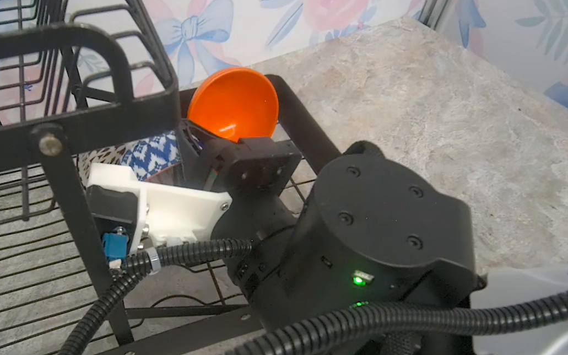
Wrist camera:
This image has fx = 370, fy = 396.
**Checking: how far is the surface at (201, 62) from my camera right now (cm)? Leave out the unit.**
59.7

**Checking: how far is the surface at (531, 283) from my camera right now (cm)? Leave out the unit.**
19.3

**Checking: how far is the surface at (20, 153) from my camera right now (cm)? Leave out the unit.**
12.3

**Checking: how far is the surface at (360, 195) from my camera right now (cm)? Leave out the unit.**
16.8

